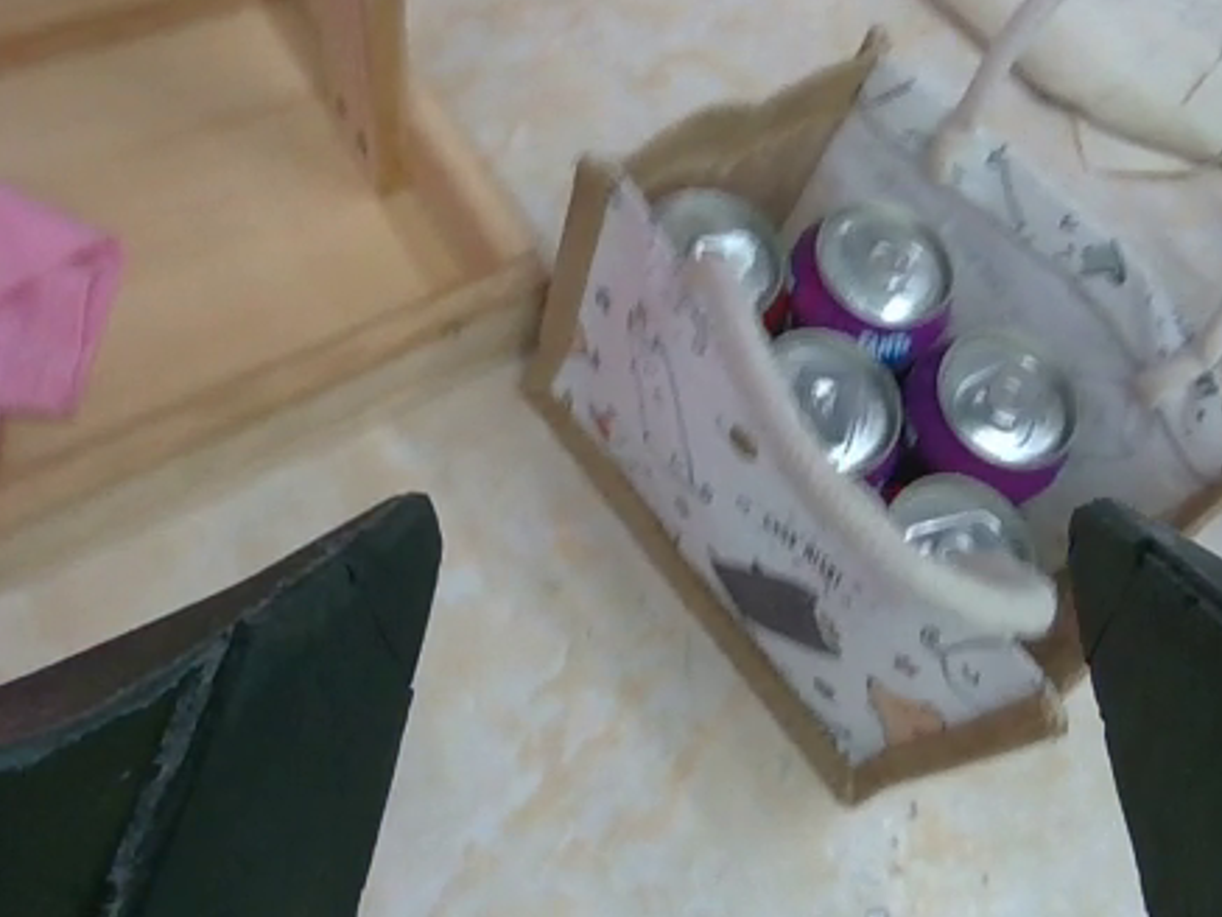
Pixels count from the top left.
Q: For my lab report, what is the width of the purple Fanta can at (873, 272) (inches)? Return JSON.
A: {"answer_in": 2.4}
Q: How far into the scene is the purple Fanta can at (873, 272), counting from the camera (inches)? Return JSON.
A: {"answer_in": 15.6}
